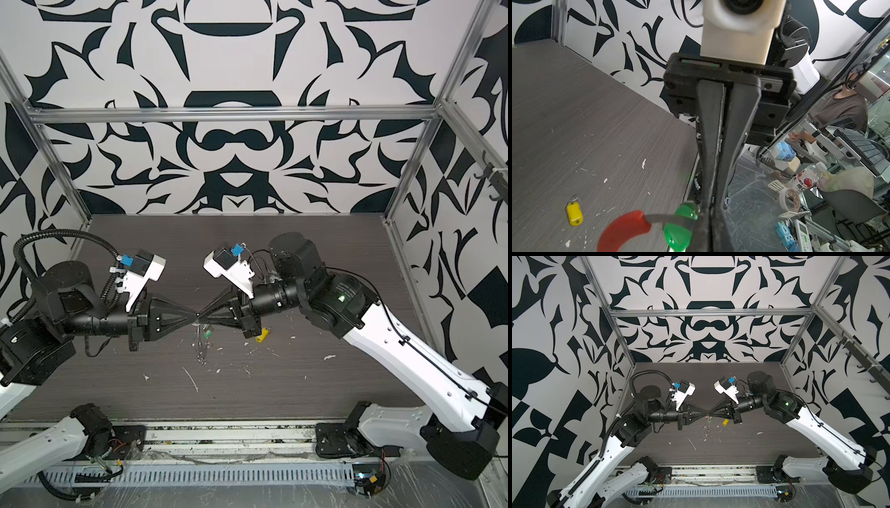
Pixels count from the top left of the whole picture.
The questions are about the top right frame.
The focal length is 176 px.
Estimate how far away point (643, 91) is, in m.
0.82
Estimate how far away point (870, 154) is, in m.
0.52
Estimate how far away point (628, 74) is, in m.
0.79
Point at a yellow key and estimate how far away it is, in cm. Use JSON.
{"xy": [575, 214], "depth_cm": 36.8}
